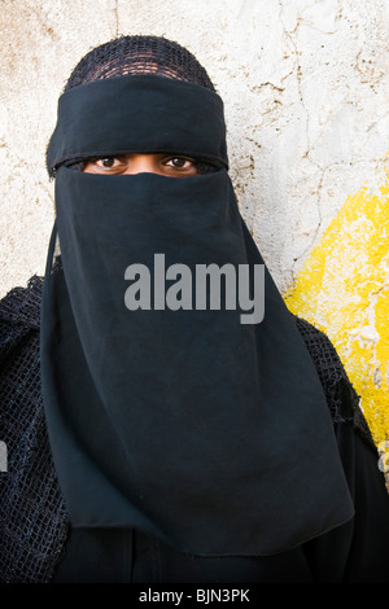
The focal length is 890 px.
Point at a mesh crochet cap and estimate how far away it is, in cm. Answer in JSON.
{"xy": [139, 61], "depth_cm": 96.5}
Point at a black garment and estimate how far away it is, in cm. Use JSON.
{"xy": [178, 363], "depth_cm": 85.5}
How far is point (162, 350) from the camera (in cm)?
85.6
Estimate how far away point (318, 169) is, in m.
1.13
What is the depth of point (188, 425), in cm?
84.9
